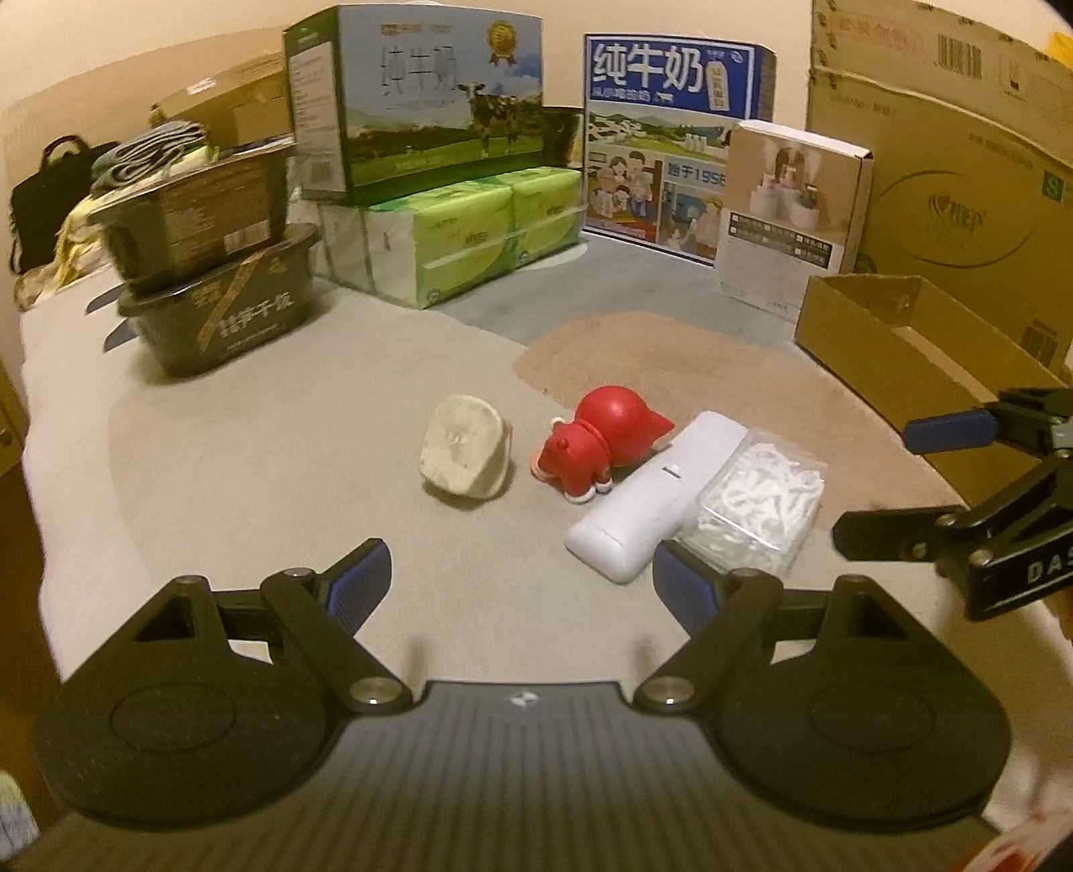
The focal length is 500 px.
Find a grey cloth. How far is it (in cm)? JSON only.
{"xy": [154, 149], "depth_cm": 66.6}
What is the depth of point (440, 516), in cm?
25.1
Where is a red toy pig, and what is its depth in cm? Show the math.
Position in the image: (612, 428)
Opposite edges: (559, 481), (639, 395)
Apparent size = √((639 - 559)² + (481 - 395)²) = 117 px
Real size ≈ 6.3 cm
Distance from the camera = focal length · real size / apparent size = 500 · 6.3 / 117 = 26.9 cm
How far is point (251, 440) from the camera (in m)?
0.297
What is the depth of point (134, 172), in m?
0.643
